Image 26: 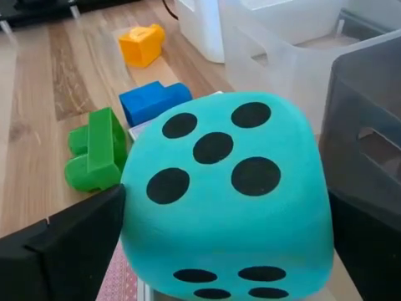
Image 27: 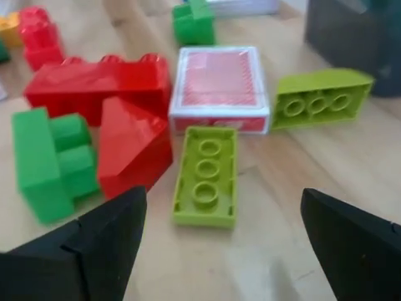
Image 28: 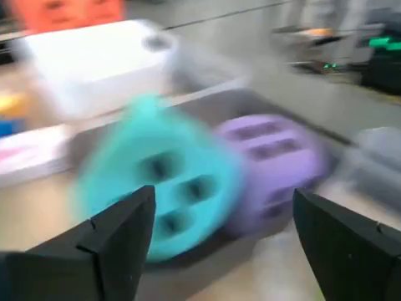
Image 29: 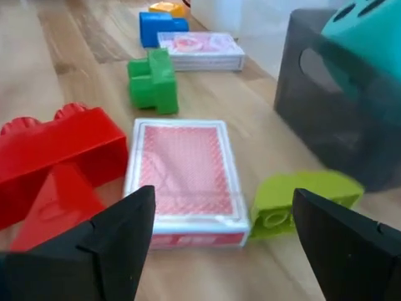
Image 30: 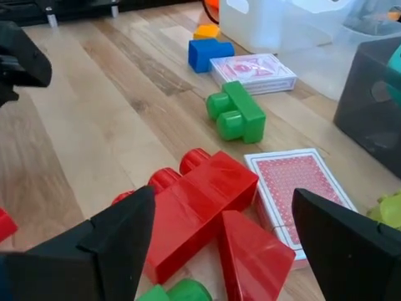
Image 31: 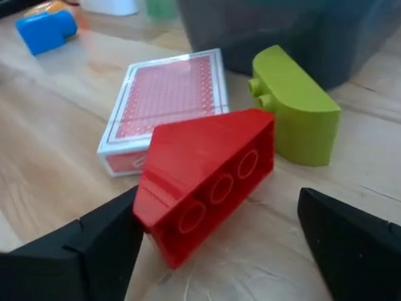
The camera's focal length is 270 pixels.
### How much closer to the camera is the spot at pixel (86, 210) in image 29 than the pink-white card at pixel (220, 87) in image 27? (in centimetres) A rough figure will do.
7

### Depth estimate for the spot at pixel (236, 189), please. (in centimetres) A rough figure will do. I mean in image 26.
10

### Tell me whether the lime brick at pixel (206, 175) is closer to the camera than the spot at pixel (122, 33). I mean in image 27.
yes

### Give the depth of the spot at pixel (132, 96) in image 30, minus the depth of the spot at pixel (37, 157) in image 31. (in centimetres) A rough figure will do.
16

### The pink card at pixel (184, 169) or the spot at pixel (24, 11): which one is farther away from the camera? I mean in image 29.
spot at pixel (24, 11)

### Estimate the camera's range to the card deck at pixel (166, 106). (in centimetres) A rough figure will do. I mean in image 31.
14

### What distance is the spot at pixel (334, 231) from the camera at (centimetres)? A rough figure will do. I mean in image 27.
8

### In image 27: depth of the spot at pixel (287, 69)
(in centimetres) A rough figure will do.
24

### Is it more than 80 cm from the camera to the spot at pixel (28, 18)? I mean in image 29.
no

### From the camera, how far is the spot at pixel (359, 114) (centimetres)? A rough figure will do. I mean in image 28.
208

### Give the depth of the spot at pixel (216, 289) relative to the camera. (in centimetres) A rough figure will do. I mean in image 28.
21

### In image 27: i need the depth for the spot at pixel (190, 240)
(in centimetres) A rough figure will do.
14

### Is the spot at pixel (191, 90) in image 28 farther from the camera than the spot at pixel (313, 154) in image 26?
yes

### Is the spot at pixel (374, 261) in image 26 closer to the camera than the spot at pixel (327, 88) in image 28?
yes

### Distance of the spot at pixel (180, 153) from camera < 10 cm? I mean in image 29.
no

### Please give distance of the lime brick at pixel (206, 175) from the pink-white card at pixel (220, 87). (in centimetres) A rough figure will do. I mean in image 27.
8

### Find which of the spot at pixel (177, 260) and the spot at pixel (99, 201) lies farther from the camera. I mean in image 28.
spot at pixel (177, 260)

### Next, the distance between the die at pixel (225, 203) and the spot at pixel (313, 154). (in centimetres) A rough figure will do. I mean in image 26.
4

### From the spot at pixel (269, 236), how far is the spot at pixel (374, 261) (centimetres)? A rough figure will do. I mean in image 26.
3

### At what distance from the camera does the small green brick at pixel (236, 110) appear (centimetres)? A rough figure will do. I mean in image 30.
26

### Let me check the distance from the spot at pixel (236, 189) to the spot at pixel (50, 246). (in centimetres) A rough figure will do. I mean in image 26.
6

